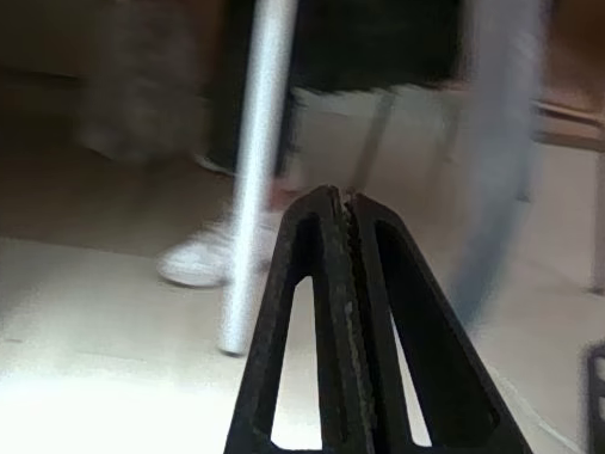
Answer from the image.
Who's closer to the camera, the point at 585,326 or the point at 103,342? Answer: point at 103,342
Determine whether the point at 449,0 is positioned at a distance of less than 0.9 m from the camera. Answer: No.
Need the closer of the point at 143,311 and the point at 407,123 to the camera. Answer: point at 143,311
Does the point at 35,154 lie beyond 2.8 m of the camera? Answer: No.
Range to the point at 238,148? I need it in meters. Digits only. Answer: 1.45
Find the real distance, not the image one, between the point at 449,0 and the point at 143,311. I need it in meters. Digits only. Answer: 0.78
